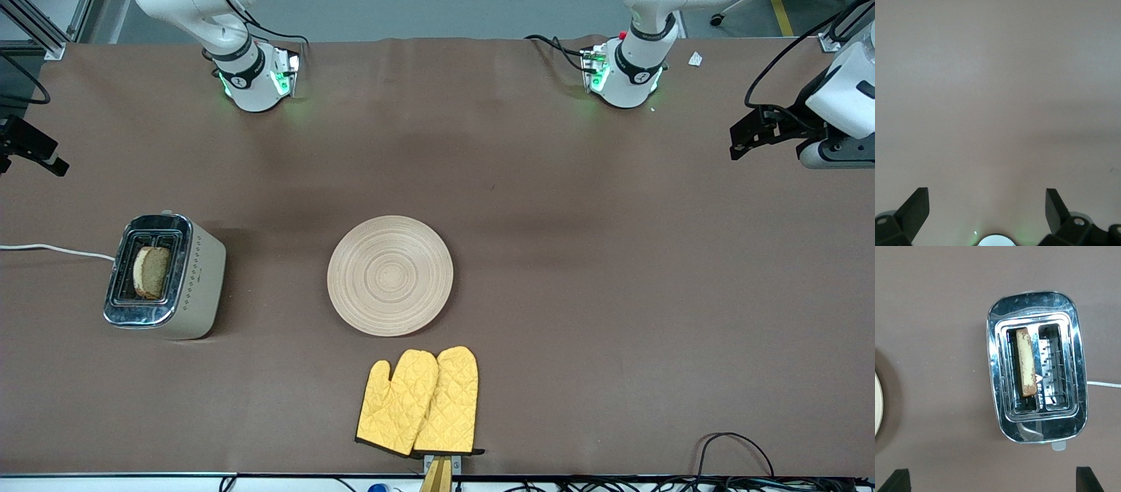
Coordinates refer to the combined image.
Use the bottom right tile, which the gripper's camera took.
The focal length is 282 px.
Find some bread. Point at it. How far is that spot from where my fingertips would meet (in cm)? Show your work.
Where the fingertips would meet: pixel (993, 472), depth ≈ 16.4 cm
Bread: pixel (1025, 360), depth ≈ 44.8 cm
Ahead = object depth − fingertip depth = 44.8 − 16.4 = 28.4 cm
Right of the fingertips ≈ 3.2 cm
Down from the fingertips ≈ -7.5 cm
Distance = √(ahead² + right² + down²) = √(28.4² + 3.2² + (-7.5)²) = 29.5 cm
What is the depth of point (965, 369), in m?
0.65
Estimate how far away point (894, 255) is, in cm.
64.6
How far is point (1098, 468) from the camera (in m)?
0.63
